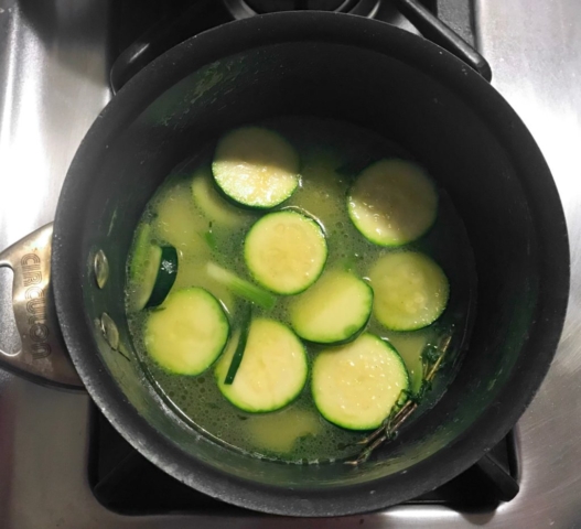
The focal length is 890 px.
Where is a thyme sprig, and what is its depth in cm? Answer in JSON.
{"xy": [406, 400], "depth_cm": 45.1}
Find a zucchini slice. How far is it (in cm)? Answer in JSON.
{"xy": [358, 382], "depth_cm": 45.2}
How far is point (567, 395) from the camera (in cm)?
47.2
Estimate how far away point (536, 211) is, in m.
0.394
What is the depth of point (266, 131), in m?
0.490
